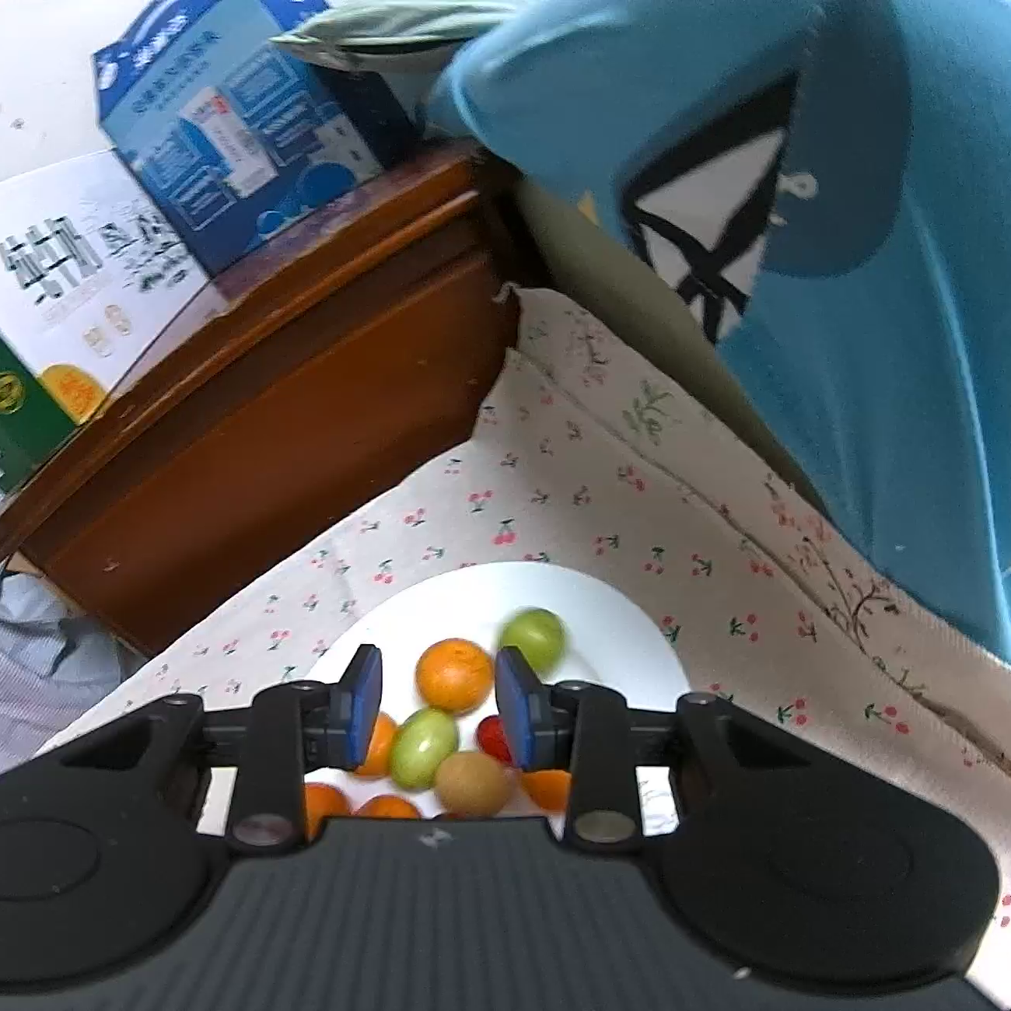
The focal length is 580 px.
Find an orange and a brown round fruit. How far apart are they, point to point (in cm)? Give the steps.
Orange: at (451, 672), depth ≈ 23.2 cm
Brown round fruit: at (473, 784), depth ≈ 20.0 cm
Difference across the image ≈ 3.7 cm
Depth difference = 23.2 − 20.0 = 3.2 cm
Distance = √(difference across the image² + depth difference²) = √(3.7² + 3.2²) = 4.9 cm
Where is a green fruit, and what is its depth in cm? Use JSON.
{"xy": [425, 739], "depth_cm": 22.2}
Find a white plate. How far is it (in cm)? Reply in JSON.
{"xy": [620, 651], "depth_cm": 22.0}
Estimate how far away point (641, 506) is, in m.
0.256
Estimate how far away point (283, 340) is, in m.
0.334
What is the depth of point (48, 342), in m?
0.320
